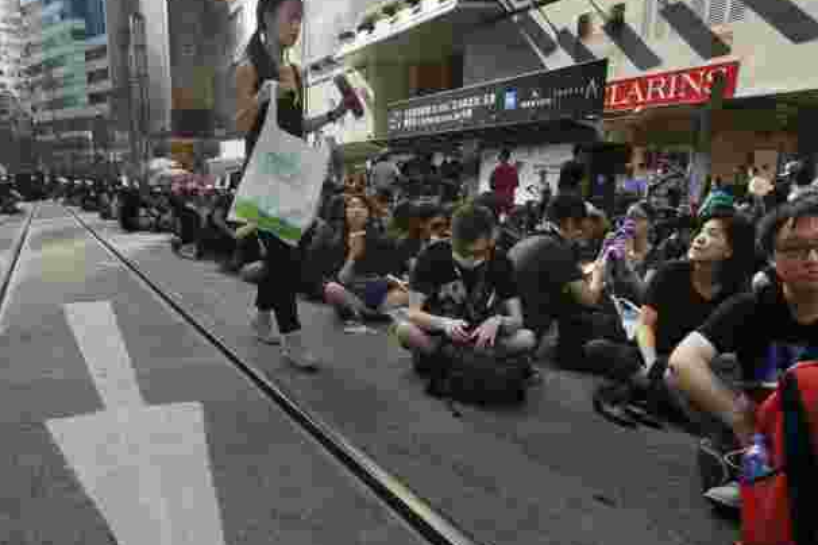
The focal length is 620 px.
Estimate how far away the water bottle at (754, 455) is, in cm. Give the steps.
Edge pixels: (755, 434), (755, 480)
Real size: about 16.6 cm
Size in pixels = 480 - 434 = 46 px
Distance from the camera = focal length * real size / size in pixels = 620 * 16.6 / 46 = 223.7 cm
